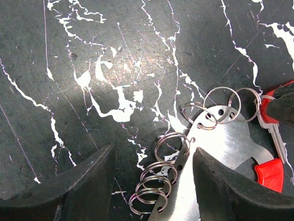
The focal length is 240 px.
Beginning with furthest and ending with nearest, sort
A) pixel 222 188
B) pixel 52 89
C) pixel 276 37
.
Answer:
pixel 276 37
pixel 52 89
pixel 222 188

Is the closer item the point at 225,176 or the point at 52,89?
the point at 225,176

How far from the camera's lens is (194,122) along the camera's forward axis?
0.519ft

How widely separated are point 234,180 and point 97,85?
0.096 m

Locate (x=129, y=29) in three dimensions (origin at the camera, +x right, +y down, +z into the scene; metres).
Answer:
(-0.011, -0.049, 0.150)

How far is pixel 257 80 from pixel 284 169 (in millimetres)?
69

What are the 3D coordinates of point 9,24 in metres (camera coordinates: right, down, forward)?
(-0.077, -0.048, 0.139)

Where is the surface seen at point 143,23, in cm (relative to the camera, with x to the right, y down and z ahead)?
(-0.2, -5.4, 15.2)

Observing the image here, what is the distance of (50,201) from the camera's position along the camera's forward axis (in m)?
0.063

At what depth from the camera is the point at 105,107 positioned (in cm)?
14.9

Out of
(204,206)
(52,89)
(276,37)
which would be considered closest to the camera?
(204,206)

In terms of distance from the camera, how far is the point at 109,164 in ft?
0.427

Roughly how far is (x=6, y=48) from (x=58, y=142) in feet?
0.197

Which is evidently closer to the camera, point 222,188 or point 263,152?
point 222,188

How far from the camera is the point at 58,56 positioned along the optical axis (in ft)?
0.472

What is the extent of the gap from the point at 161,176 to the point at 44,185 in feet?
0.278

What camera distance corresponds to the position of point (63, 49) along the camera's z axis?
144mm

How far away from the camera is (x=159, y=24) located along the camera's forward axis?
153 millimetres

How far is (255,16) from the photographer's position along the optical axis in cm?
16.4

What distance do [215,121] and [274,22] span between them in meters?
0.081

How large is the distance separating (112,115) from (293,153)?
0.445 feet

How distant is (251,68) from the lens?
0.165m

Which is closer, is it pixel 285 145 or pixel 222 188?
pixel 222 188
